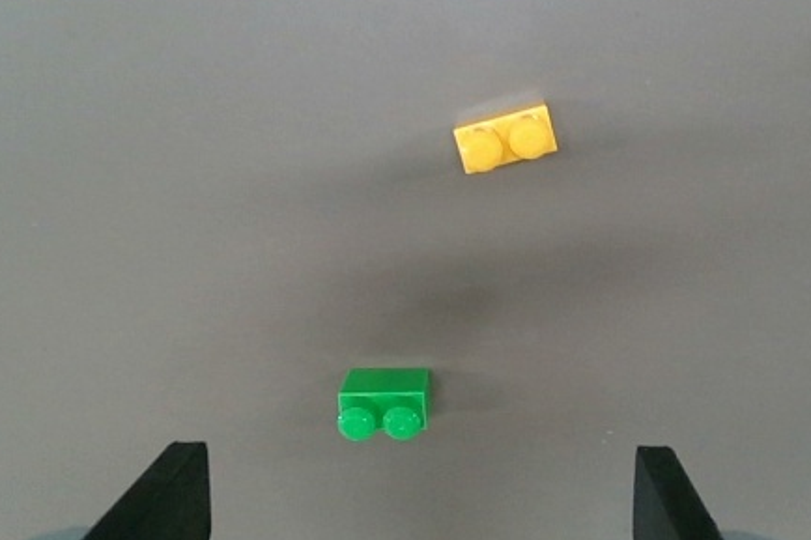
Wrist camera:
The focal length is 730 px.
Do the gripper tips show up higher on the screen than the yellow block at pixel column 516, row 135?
No.
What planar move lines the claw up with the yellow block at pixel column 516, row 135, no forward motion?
Relative to where the gripper currently aims, the yellow block at pixel column 516, row 135 lies 1.5 inches right and 2.8 inches up.
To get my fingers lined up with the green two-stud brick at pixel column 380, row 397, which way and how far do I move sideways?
To line the gripper up with the green two-stud brick at pixel column 380, row 397, it needs to move 2.2 inches left.
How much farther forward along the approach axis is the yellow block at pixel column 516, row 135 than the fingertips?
The along-axis distance from the fingertips to the yellow block at pixel column 516, row 135 works out to 11.8 inches.
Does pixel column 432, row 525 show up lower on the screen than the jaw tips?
Yes.
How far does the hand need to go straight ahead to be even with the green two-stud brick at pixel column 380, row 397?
Along where the gripper points, the separation between its tips and the green two-stud brick at pixel column 380, row 397 is 13.5 inches.
